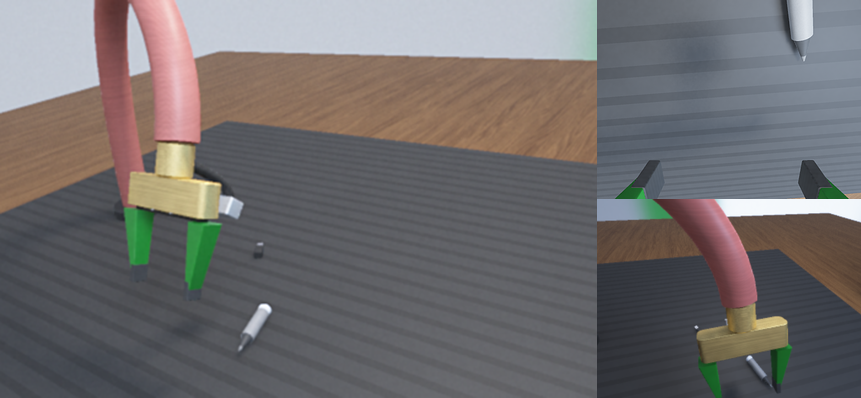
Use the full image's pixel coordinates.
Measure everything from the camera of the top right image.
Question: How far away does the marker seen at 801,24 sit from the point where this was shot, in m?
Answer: 0.117

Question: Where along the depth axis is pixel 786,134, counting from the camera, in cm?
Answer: 23.9

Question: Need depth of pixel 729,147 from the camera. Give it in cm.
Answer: 25.5

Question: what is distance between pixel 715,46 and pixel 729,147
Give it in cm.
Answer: 16.9

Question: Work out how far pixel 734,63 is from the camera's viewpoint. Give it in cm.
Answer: 15.4

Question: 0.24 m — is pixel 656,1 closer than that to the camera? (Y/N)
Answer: Y

